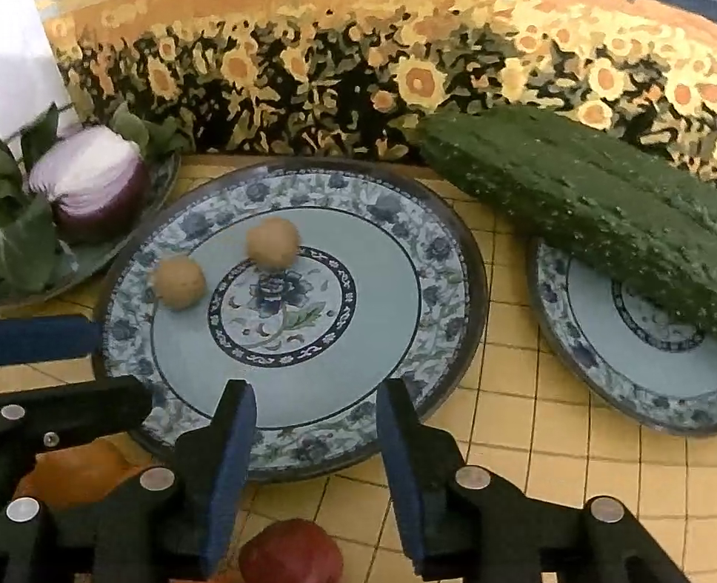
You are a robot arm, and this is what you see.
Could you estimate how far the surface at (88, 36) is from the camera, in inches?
It's about 9.5 in away.
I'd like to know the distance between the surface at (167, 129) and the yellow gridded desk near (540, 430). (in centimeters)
It comes to 26.3 cm.
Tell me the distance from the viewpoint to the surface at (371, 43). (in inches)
Estimated at 8.6 in.
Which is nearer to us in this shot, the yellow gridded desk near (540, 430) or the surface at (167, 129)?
The closer one is the yellow gridded desk near (540, 430).
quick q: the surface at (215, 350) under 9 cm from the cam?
no
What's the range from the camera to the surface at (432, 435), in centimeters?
It's about 9.5 cm away.
